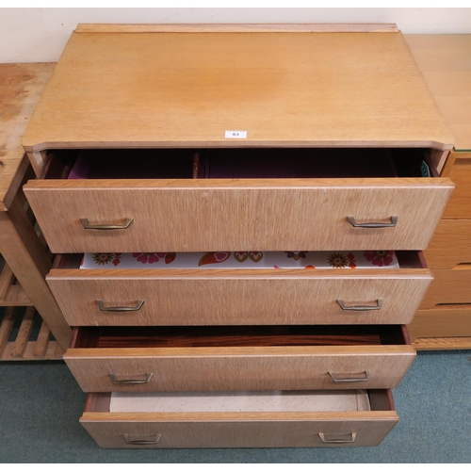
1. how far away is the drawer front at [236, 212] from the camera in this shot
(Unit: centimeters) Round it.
122 cm
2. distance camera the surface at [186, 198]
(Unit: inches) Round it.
47 in
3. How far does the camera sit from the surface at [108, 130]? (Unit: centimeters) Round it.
123 cm
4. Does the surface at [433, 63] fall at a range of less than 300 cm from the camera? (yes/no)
yes
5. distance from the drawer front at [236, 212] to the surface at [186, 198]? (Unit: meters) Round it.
0.10 m
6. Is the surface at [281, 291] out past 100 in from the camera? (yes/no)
no
